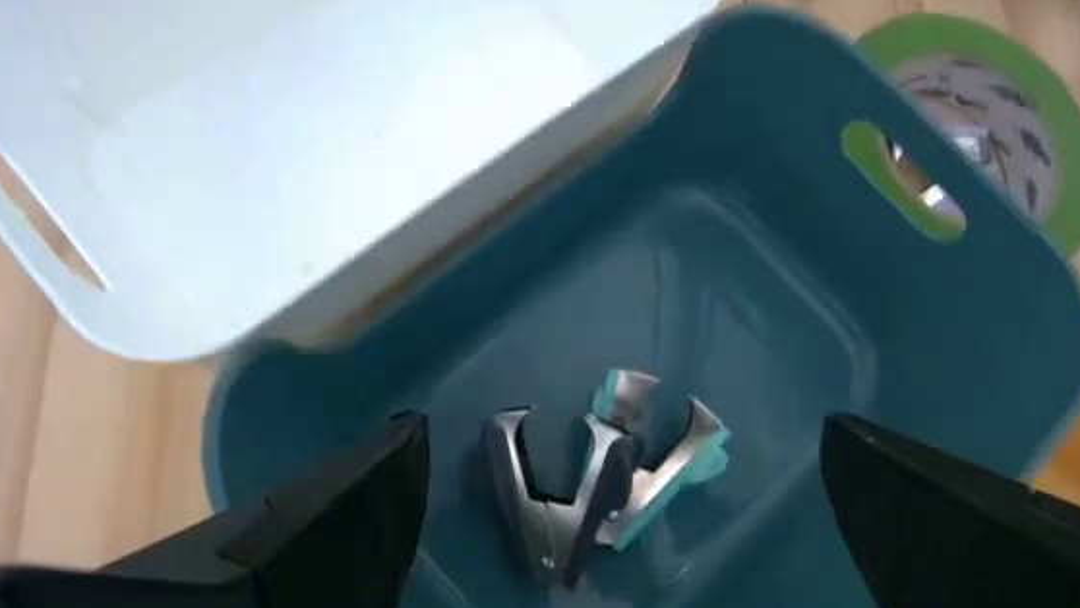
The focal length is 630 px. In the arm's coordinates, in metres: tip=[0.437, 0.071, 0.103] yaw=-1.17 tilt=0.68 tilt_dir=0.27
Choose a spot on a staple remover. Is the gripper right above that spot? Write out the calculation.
Staple remover: pixel (600, 475)
Going straight down, the gripper lands at: (582, 489)
Error right in the picture ≈ 0.005 m
Error up in the picture ≈ 0.003 m
Picture right, in the arm's axes = (cos(yaw), sin(yaw)) = (cos(-1.17), sin(-1.17)) = (0.390, -0.921)
Picture up, in the arm's axes = (-sin(yaw), cos(yaw)) = (0.921, 0.390)
Move = error right * picture right + error up * picture up = 0.005 * (0.390, -0.921) + 0.003 * (0.921, 0.390) = (0.005, -0.003) m
New position = tip + move = (0.437, 0.071) + (0.005, -0.003) = (0.442, 0.068) m
Distance to move = sqrt(0.005^2 + (-0.003)^2) = 0.006 m
Lined up (within 0.02 m)? 0.006 < 0.02, so yes
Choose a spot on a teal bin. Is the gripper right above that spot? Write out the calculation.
Teal bin: pixel (959, 351)
Going straight down, the gripper lands at: (582, 489)
Error right in the picture ≈ 0.121 m
Error up in the picture ≈ 0.043 m
Picture right, in the arm's axes = (cos(yaw), sin(yaw)) = (cos(-1.17), sin(-1.17)) = (0.390, -0.921)
Picture up, in the arm's axes = (-sin(yaw), cos(yaw)) = (0.921, 0.390)
Move = error right * picture right + error up * picture up = 0.121 * (0.390, -0.921) + 0.043 * (0.921, 0.390) = (0.087, -0.095) m
New position = tip + move = (0.437, 0.071) + (0.087, -0.095) = (0.524, -0.024) m
Distance to move = sqrt(0.087^2 + (-0.095)^2) = 0.129 m
Lined up (within 0.02 m)? 0.129 >= 0.02, so no
